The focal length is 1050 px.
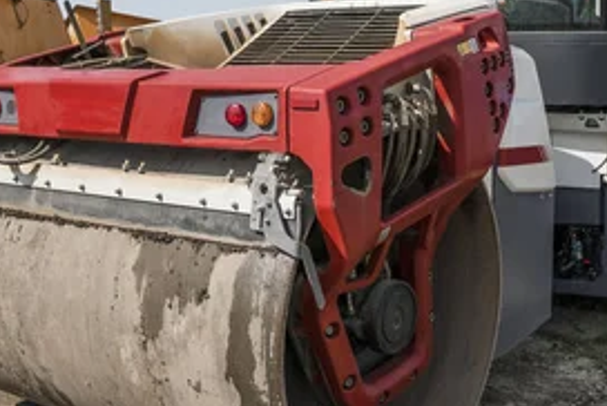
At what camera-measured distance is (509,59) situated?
138 inches

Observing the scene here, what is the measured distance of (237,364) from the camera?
283cm

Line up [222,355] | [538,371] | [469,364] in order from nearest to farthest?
1. [222,355]
2. [469,364]
3. [538,371]

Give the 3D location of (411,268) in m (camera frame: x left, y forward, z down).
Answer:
(-0.35, 3.43, 0.21)

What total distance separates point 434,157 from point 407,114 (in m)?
0.24

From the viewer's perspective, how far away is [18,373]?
11.8 feet

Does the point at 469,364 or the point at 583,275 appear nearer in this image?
the point at 469,364

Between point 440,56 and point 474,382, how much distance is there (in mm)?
1097

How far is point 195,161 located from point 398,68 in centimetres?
66

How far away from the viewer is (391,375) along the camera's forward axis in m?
3.29

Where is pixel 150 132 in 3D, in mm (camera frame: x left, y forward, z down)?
(447, 3147, -209)

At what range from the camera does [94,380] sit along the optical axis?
10.7 ft

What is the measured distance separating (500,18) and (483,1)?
0.49 feet

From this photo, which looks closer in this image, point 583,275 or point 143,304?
point 143,304

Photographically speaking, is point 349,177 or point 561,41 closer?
point 349,177

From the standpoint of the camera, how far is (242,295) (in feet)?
9.30

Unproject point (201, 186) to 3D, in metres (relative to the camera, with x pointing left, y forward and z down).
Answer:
(0.28, 3.03, -0.05)

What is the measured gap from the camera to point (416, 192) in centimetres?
339

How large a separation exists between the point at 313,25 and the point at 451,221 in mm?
848

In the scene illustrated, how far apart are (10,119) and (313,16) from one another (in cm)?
111

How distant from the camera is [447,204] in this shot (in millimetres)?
3341

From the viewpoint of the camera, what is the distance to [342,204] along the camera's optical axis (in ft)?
9.20

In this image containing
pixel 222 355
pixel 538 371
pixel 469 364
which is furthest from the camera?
pixel 538 371
